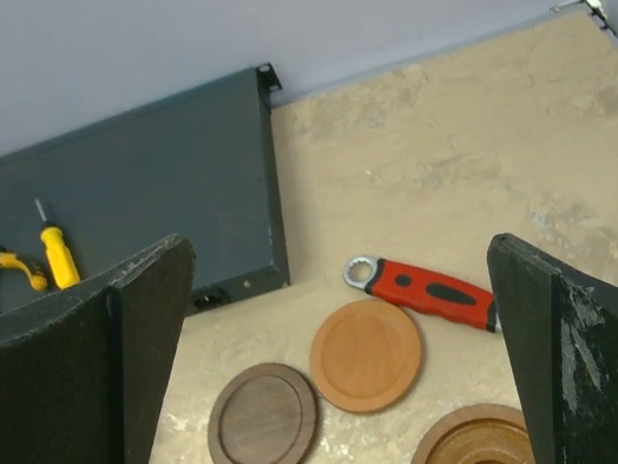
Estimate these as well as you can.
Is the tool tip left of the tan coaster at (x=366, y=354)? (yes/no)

Yes.

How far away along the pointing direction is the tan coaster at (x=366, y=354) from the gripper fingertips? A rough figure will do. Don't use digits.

Three inches.

